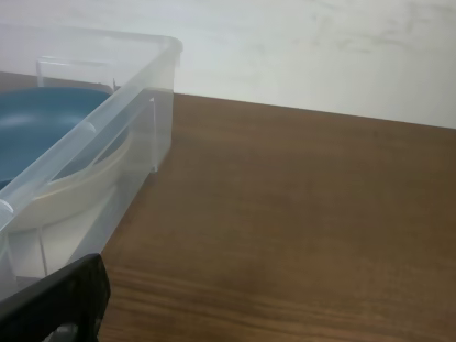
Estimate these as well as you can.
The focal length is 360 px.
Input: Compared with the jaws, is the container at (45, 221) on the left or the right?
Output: Left
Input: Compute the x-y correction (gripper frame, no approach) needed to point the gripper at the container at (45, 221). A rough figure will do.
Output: Left 16 centimetres, then down 8 centimetres
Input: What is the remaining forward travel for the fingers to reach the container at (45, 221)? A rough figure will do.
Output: 13 centimetres
